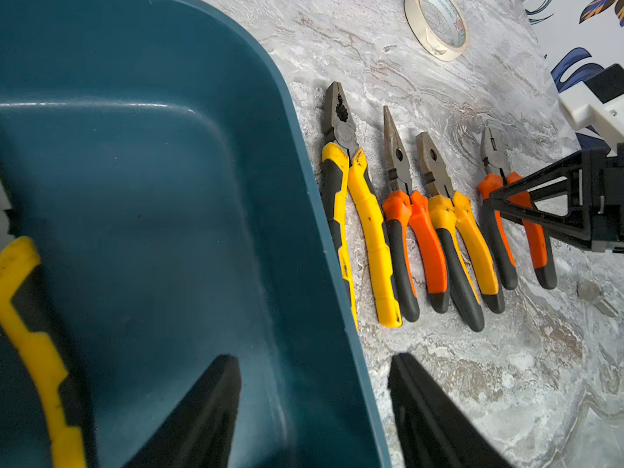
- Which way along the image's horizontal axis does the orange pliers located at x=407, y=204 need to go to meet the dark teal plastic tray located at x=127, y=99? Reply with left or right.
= left
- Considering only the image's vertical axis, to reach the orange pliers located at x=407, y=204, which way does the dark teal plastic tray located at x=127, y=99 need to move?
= down
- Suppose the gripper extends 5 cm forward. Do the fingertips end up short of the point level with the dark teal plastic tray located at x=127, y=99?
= Yes
